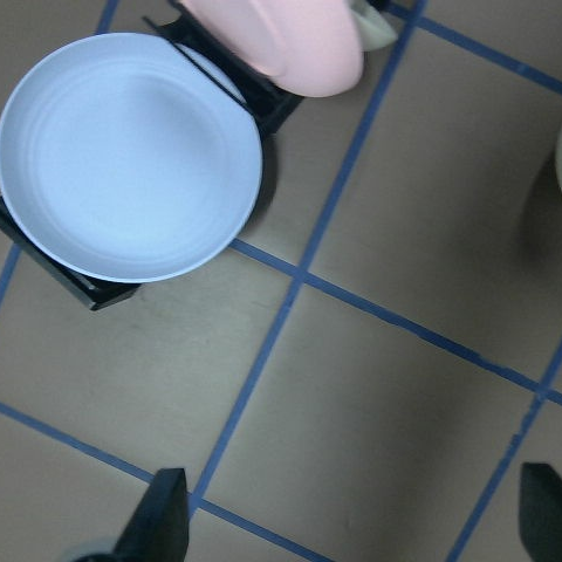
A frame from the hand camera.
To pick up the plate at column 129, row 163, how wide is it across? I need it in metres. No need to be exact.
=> 0.20 metres
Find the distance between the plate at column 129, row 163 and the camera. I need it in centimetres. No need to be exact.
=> 46 centimetres
